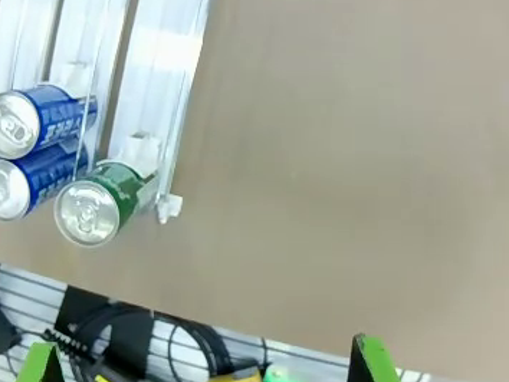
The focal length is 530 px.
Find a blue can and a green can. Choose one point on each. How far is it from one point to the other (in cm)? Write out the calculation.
Blue can: pixel (10, 188), depth: about 38.4 cm
Green can: pixel (97, 203), depth: about 37.7 cm
Difference in the image plane: about 7.2 cm
Depth difference = 38.4 - 37.7 = 0.7 cm
Total distance = sqrt(difference in the image plane^2 + depth difference^2) = sqrt(7.2^2 + 0.7^2) = 7.2 cm
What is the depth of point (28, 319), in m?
0.750
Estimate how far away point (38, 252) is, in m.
0.554
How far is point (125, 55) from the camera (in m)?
0.485
